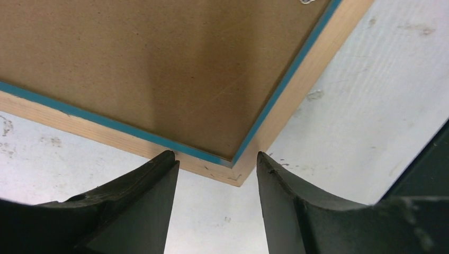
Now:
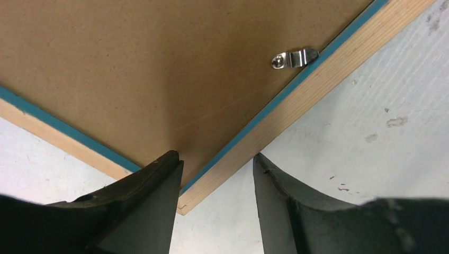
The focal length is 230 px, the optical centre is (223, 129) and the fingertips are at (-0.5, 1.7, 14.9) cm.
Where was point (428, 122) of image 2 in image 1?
[342, 93]
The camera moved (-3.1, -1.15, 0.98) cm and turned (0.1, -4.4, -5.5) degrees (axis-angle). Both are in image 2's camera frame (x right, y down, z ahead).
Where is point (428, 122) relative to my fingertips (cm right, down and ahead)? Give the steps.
In image 1: (342, 93)
Lens distortion: small
Corrected for the turn = (342, 93) rotated by (-0.1, 4.4, 5.5) degrees = (368, 105)
Shift in x = 368 - 428 = -60 px
Pixels from centre = 368 - 223 = 145 px
Depth = (focal length × move right - pixels from centre × move ahead) / shift = (230 × (-3.1) - 145 × 0.98) / (-60) = (-713 - 142.1) / (-60) = -855.1 / (-60) = 14.3 cm
Right of the camera ≈ 13.0 cm
Down from the camera ≈ -0.5 cm
From the fingertips = (right, down, depth) - fingertips = (13.0, -0.5, 14.3) - (-0.5, 1.7, 14.9) = (13.5, -2.2, -0.6) cm
Between the fingers? no
